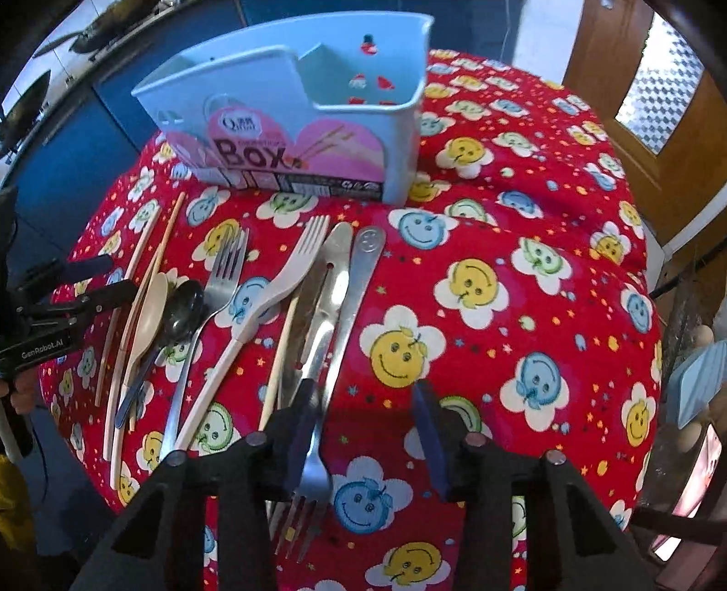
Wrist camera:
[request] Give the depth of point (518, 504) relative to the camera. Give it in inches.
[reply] about 3.6 inches
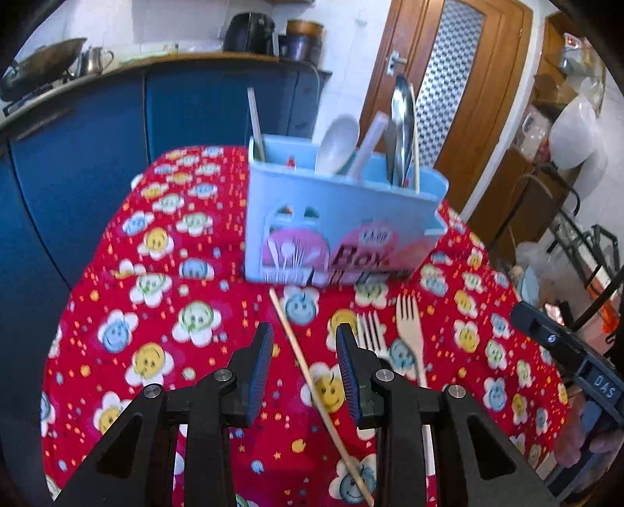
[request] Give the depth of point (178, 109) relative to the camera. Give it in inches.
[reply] about 20.5 inches
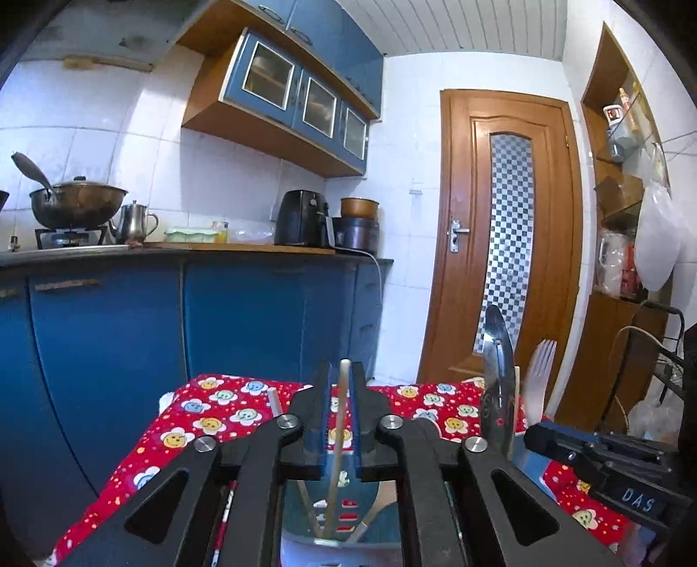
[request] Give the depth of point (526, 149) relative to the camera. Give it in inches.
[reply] about 42.8 inches
